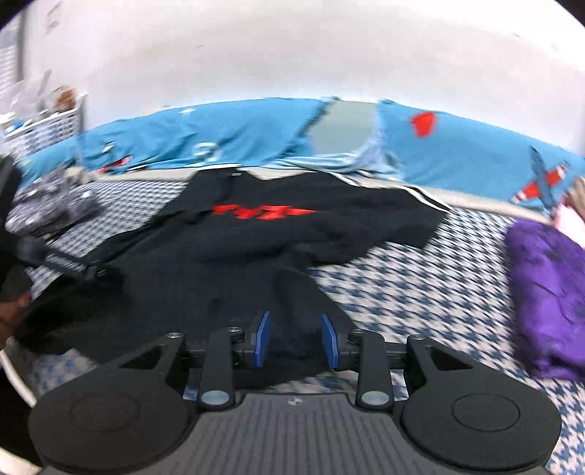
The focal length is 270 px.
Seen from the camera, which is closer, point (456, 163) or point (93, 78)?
point (456, 163)

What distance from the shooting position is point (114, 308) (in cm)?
25.1

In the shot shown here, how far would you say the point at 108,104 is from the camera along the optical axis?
2.342ft

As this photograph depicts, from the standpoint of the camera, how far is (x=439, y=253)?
12.80 inches

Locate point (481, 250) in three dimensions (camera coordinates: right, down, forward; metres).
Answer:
(0.267, -0.004, 0.323)

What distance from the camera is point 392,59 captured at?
463 millimetres

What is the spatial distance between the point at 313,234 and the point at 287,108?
0.34 metres

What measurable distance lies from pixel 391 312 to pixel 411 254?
4.23 inches

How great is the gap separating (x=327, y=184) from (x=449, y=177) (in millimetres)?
251

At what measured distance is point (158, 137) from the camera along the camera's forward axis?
61.9 centimetres

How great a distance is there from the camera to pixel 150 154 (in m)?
0.63

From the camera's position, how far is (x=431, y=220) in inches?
14.22

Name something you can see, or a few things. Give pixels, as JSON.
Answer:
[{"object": "purple garment", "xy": [545, 291]}]

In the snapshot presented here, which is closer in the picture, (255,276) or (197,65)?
(255,276)

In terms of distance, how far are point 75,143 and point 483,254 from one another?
3.793 ft

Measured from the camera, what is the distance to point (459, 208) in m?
0.43

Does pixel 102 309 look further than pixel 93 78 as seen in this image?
No

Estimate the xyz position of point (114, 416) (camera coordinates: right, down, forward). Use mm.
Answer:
(-39, 35, 42)
